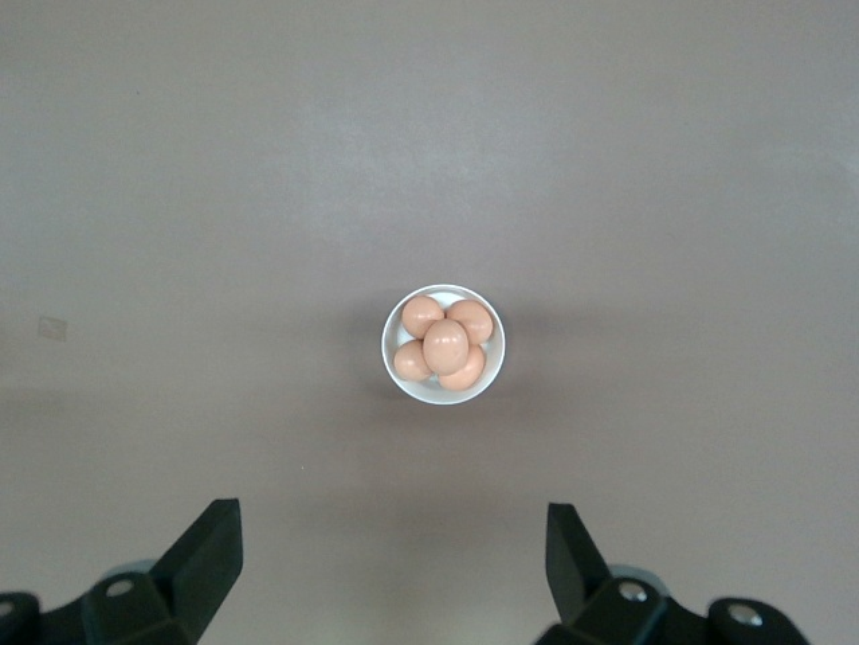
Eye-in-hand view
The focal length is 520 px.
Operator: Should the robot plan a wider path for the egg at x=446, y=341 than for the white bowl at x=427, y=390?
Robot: no
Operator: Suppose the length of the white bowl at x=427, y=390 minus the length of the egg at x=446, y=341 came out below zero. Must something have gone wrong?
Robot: yes
